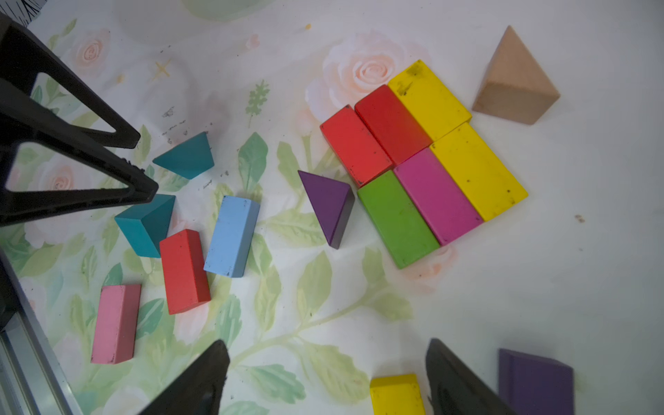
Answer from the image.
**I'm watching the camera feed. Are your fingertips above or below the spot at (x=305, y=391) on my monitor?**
above

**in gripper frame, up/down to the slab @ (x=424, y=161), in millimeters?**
up by 48 millimetres

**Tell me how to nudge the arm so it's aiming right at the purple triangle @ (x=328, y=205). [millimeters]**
right by 1 millimetre and up by 23 millimetres

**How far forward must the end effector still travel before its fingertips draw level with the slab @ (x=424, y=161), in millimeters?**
99 millimetres

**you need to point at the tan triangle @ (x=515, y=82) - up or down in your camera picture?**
up

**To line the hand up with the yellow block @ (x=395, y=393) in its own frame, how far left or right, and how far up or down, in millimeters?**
right by 41 millimetres, down by 65 millimetres

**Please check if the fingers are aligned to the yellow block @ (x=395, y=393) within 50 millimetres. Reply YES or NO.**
NO

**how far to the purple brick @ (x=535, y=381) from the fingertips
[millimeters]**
122 millimetres

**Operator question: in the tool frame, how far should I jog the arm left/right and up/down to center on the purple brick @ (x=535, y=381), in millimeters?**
right by 113 millimetres, down by 43 millimetres

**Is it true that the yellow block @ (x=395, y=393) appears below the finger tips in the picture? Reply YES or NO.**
YES

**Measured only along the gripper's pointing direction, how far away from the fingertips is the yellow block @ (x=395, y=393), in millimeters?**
20 millimetres

